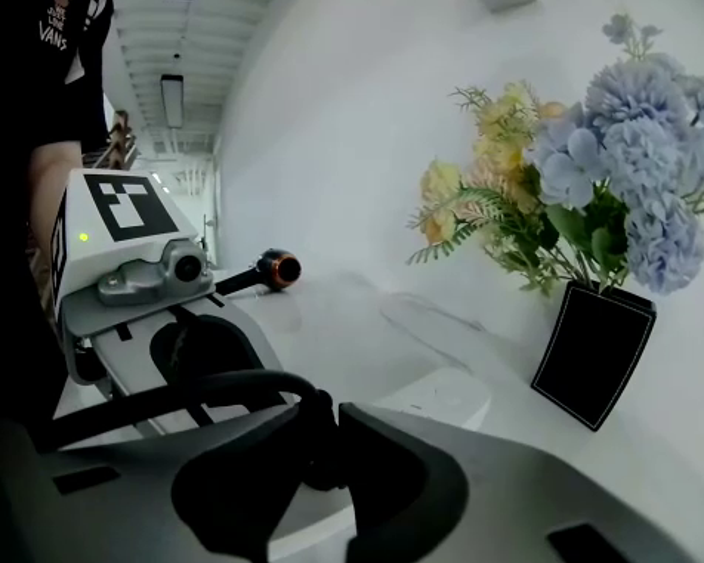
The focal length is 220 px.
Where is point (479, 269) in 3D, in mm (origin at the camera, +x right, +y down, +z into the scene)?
(202, -20, 336)

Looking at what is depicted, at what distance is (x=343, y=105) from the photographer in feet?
1.742

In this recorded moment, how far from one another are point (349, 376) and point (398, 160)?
0.417 meters

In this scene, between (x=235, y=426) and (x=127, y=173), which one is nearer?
(x=235, y=426)

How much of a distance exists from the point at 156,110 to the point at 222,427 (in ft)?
11.587

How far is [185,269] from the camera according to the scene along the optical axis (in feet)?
0.395

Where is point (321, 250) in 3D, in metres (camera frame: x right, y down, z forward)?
(-0.095, -0.099, 0.701)

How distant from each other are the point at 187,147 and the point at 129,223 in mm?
3726

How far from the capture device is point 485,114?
0.489ft

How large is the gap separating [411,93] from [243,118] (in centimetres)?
161.9

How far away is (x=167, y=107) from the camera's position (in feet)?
5.756

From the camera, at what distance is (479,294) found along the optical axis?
0.339m

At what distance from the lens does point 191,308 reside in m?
0.127

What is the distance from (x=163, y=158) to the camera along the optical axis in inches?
94.96

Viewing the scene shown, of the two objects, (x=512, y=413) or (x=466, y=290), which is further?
(x=466, y=290)

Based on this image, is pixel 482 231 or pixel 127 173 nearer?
pixel 127 173

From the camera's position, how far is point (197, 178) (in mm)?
2975
